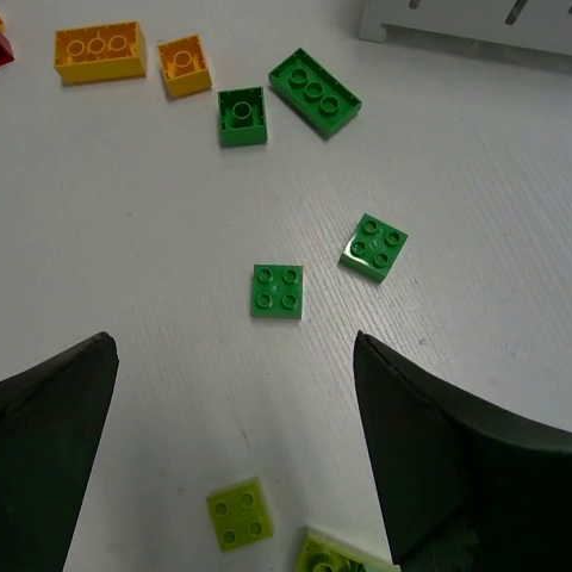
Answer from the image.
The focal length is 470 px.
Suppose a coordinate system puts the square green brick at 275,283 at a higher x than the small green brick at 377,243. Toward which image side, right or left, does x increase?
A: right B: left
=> B
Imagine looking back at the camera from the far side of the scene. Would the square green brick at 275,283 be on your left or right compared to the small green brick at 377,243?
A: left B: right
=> B
